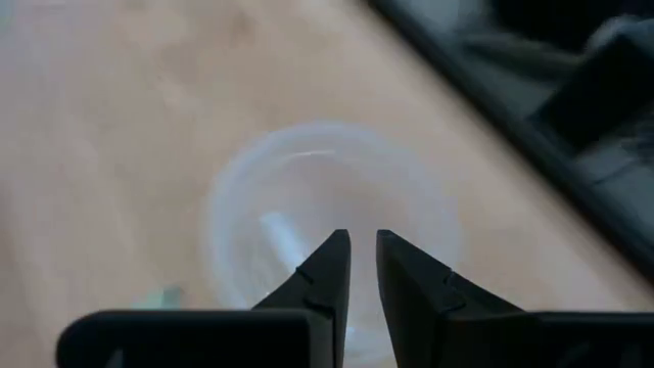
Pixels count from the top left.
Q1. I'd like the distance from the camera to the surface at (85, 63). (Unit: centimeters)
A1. 21.8 cm

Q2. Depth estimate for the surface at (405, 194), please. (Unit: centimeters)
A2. 19.7 cm

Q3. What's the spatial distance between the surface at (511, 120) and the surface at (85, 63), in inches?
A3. 12.1 in

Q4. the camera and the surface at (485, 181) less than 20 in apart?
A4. yes

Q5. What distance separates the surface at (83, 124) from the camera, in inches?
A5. 7.7 in

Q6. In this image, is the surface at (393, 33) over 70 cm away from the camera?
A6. no

